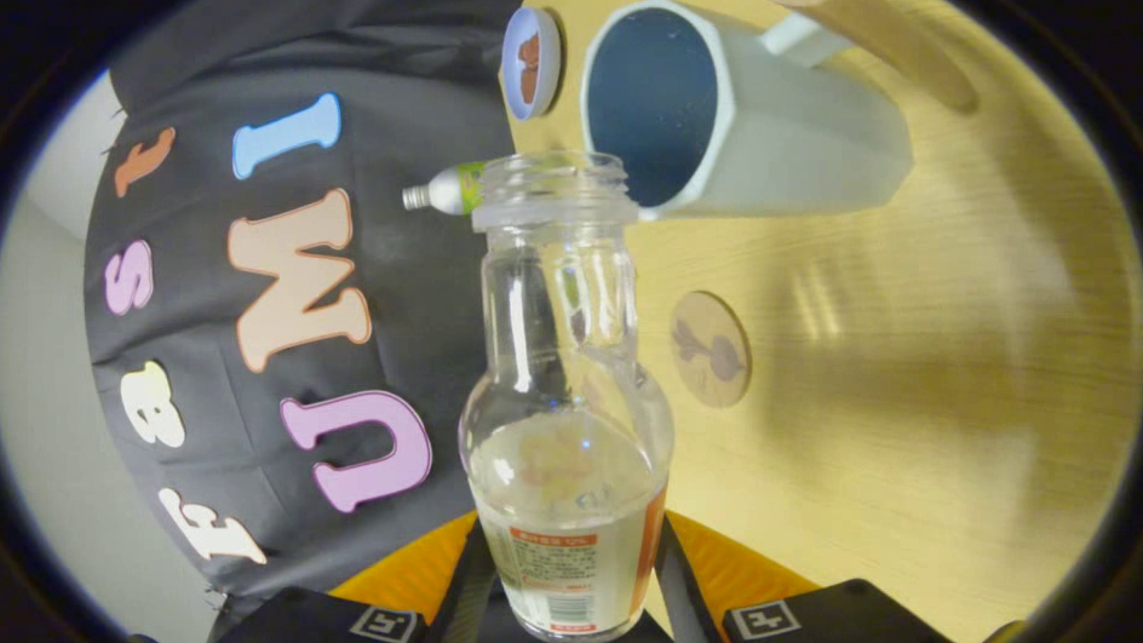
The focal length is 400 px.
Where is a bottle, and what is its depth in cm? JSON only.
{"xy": [567, 415], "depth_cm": 9.6}
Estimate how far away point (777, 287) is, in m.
0.194
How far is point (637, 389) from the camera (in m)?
0.102
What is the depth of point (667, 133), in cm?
12.7
